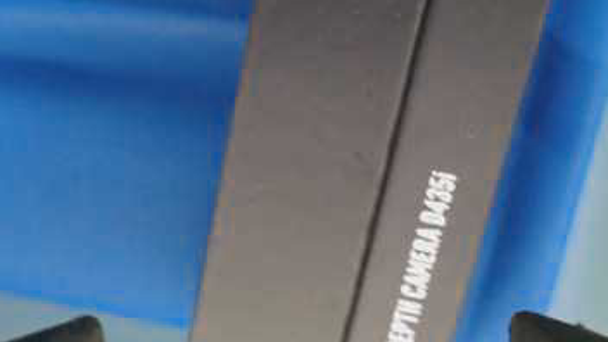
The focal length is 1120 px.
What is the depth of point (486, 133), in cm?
20.8
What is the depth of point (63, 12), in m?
0.29
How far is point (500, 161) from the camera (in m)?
0.21
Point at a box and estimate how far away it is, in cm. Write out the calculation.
Pixel: (353, 187)
Edge pixels: (227, 152), (487, 215)
Span in pixels = √((487 - 227)² + (215 - 152)²) = 268 px
True span ≈ 5.1 cm
Depth = focal length · true span / span in pixels = 1120 · 5.1 / 268 = 21.3 cm
